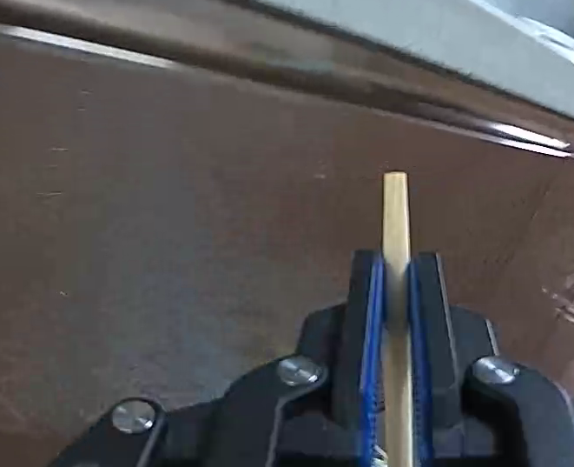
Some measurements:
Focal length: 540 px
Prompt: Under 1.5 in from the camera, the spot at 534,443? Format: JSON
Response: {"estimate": false}

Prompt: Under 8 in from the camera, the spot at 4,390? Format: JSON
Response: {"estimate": false}

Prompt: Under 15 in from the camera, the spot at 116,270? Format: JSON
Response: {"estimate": true}

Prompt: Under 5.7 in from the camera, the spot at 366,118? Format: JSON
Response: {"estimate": false}

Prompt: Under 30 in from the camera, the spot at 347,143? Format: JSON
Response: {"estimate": true}

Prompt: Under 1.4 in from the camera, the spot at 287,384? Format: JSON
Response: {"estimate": false}

